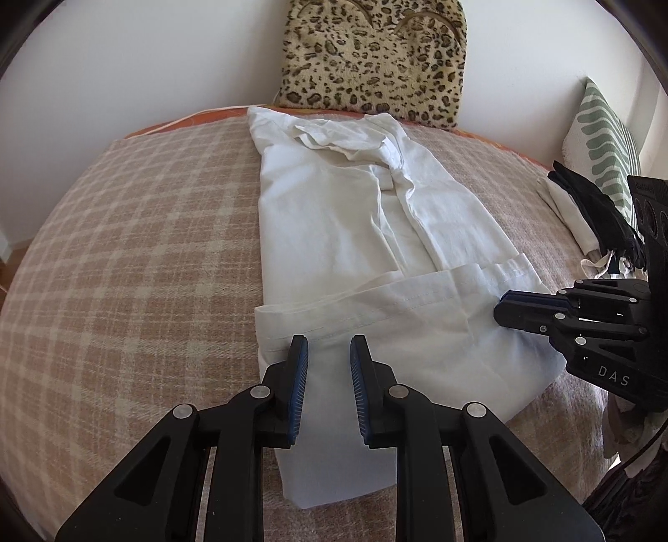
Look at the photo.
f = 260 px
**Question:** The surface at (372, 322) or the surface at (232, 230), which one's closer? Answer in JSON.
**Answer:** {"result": "surface at (372, 322)"}

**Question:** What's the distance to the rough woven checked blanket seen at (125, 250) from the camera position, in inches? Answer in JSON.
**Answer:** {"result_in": 5.9}

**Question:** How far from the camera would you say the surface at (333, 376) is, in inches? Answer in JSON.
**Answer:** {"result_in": 4.4}

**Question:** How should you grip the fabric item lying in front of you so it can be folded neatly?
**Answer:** Pinch its edge gently and lift slowly

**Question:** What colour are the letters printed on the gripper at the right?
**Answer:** White

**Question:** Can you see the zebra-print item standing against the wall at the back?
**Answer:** There is an item against the wall at the back, but it has a leopard print, not a zebra print.

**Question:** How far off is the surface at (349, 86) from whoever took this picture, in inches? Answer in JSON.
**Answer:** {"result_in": 13.8}

